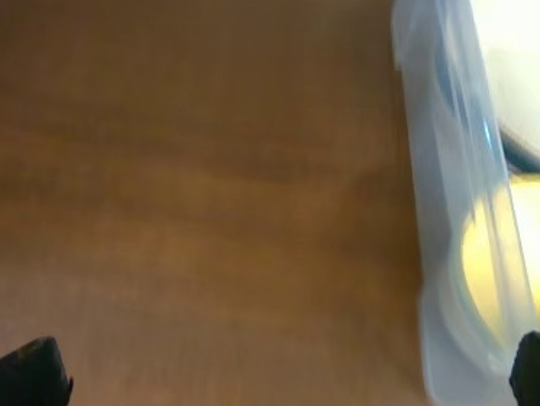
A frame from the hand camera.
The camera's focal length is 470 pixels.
Q: How far into the scene is point 400,329, counting from the camera?
Options: 297 mm | 628 mm | 2800 mm | 1326 mm
A: 297 mm
Q: Quick one: depth of point 175,347?
Options: 283 mm | 745 mm | 459 mm | 174 mm
A: 283 mm
Q: Identify whichever of point 501,5 and point 29,225 lies farther from the camera.
Options: point 29,225 | point 501,5
A: point 501,5
Q: Need the farther of point 329,109 and point 133,299 from the camera.
Options: point 133,299 | point 329,109
A: point 329,109
Q: Find the depth of point 18,248.
Options: 302 mm | 164 mm | 89 mm | 556 mm
A: 302 mm
